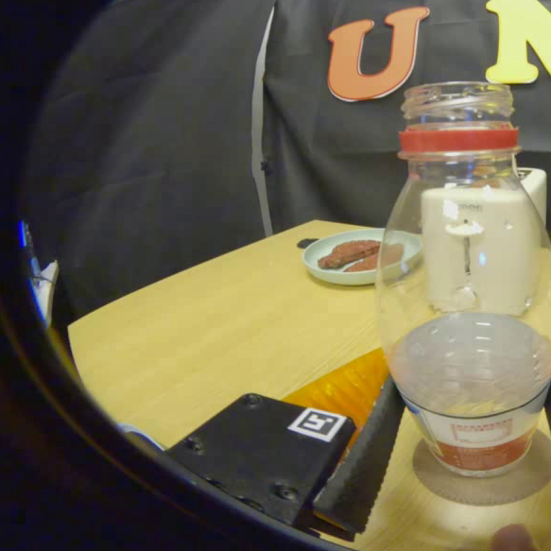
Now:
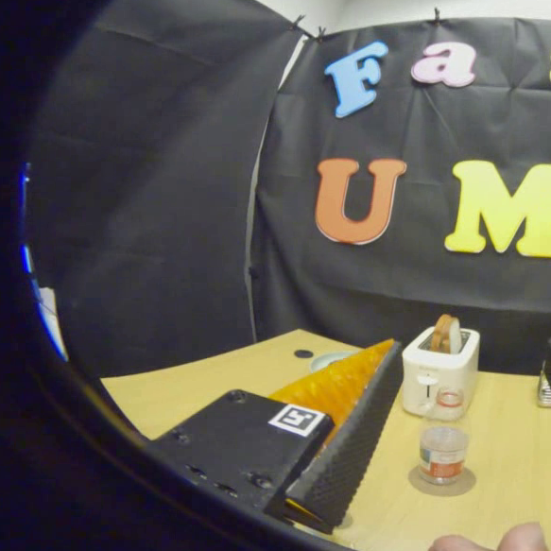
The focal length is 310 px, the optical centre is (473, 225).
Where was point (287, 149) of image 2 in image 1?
[294, 33]
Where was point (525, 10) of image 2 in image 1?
out of view
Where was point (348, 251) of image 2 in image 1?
[367, 109]
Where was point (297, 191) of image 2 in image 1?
[307, 66]
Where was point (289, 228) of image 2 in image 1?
[298, 101]
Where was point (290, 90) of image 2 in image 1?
out of view
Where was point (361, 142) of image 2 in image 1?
[375, 3]
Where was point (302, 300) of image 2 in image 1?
[319, 181]
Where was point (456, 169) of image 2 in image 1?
[490, 4]
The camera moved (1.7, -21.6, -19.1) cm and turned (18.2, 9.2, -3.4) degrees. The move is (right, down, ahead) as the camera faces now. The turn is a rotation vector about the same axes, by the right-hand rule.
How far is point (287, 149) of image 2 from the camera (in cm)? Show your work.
Match in image 1: (294, 33)
Lens distortion: too large to triangulate
Estimated depth ≈ 103.4 cm
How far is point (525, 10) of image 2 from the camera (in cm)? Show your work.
Match in image 1: out of view, so can't triangulate
Estimated depth ≈ 106.8 cm
